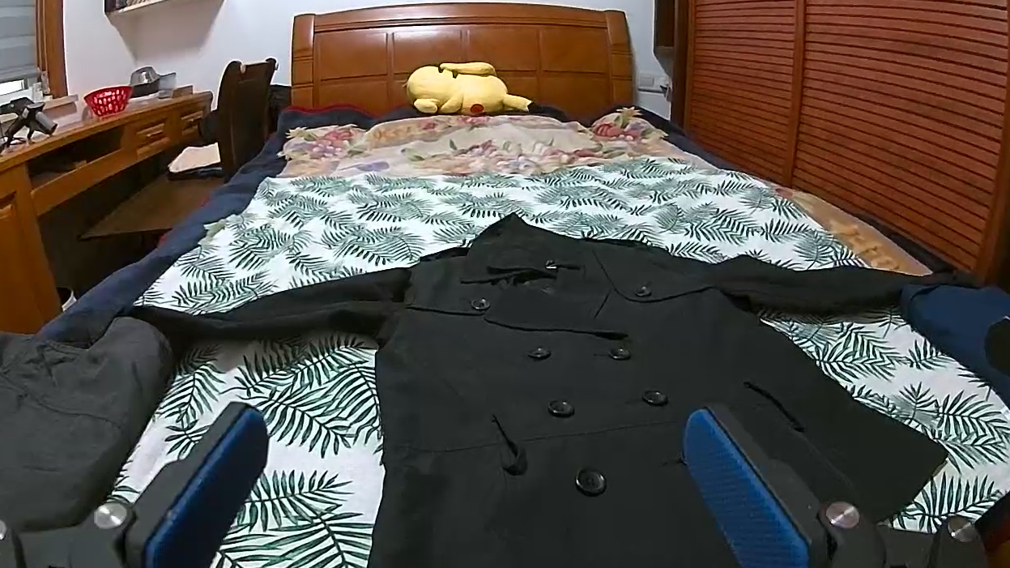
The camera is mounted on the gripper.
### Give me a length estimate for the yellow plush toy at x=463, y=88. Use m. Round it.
~0.40m

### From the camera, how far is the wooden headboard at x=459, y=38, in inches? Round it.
~76in

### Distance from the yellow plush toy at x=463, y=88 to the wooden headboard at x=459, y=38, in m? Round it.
~0.31m

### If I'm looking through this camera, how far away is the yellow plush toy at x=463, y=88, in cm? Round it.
~180cm

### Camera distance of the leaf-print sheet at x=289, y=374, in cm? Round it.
~49cm

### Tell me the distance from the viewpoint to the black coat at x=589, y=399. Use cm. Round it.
~45cm

